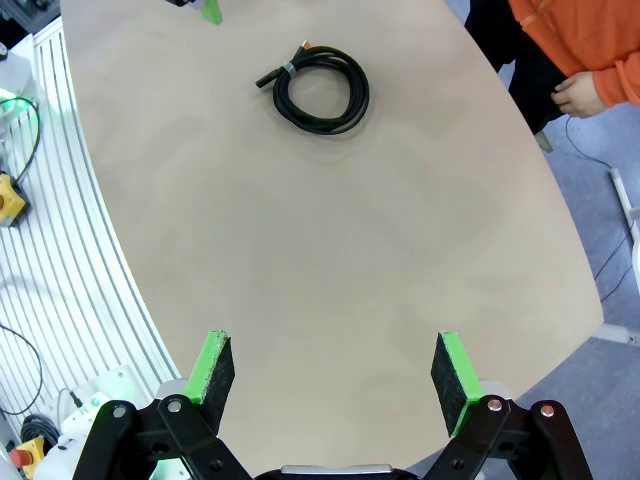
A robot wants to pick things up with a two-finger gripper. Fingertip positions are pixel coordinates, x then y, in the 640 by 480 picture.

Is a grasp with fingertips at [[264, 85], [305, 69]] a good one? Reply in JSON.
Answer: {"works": false, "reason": "too_narrow"}

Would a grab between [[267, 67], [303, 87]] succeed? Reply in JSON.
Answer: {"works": true}

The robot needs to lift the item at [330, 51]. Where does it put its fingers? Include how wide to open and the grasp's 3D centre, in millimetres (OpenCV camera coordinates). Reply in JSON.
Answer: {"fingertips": [[324, 79], [348, 50]], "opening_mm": 61, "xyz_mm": [21, -249, 455]}

